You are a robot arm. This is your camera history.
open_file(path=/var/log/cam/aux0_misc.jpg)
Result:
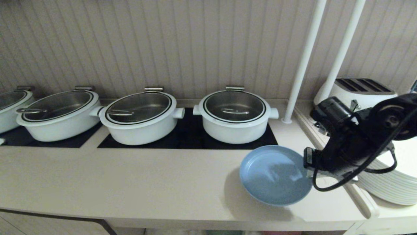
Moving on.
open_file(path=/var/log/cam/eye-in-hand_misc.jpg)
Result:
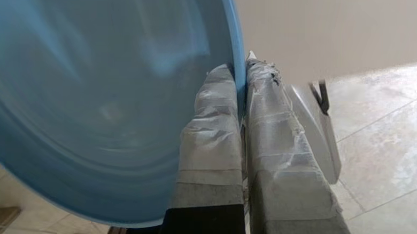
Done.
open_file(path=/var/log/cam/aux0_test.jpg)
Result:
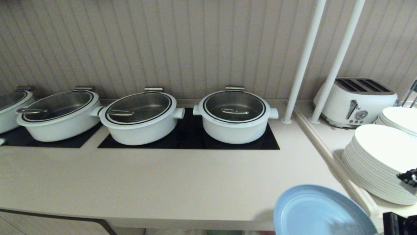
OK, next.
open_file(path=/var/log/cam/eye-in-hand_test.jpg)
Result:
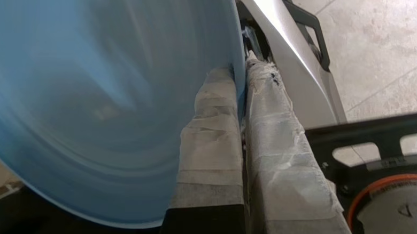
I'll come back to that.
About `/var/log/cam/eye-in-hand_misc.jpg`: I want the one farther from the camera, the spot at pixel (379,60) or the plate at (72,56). the spot at pixel (379,60)
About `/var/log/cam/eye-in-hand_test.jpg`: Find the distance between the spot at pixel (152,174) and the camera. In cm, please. 19.3 cm
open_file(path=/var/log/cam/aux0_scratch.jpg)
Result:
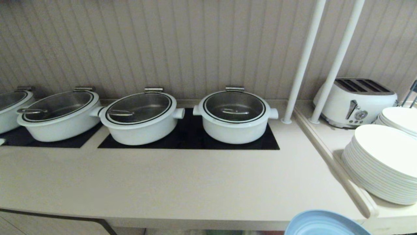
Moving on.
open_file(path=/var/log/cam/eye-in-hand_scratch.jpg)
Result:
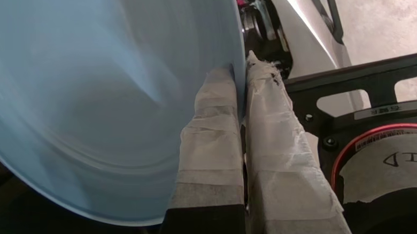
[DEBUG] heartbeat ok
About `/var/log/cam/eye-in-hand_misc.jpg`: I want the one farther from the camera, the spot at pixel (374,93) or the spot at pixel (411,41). the spot at pixel (374,93)
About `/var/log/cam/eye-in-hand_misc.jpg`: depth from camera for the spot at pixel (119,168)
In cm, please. 20.3 cm
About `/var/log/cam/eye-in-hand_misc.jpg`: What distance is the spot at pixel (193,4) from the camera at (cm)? 15.1 cm
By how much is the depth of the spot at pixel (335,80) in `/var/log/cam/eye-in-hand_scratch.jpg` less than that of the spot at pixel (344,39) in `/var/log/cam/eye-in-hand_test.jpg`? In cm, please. 72.8 cm
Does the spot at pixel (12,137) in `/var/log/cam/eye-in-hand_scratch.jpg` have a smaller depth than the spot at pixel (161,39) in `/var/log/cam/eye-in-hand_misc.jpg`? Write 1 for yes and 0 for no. 0
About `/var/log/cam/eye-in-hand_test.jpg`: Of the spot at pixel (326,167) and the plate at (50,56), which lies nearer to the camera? the plate at (50,56)
